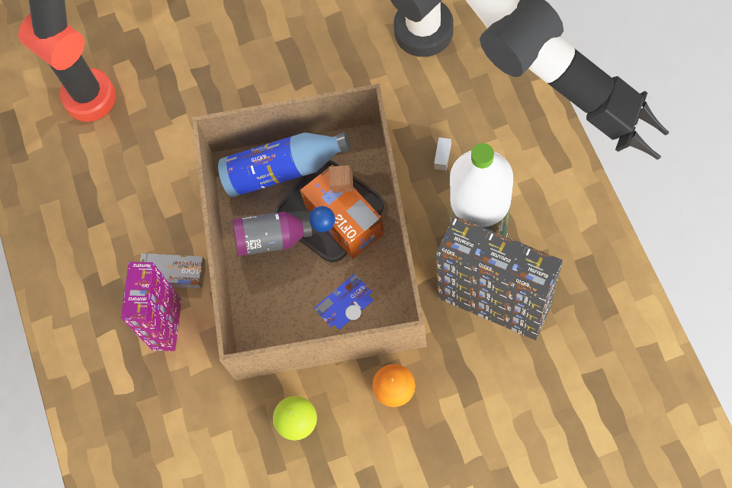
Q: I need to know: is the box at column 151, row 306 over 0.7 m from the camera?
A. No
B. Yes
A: B
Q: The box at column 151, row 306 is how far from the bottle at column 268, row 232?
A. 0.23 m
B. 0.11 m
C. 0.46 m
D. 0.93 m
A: A
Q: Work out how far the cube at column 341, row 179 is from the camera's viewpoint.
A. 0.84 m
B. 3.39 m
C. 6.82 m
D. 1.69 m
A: D
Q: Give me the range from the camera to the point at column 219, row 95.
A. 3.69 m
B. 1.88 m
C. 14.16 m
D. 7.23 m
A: B
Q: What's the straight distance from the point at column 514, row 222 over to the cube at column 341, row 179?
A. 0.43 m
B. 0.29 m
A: B
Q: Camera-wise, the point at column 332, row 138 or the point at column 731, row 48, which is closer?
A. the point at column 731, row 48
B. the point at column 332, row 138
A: B
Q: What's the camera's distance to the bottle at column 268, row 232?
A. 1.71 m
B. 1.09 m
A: A
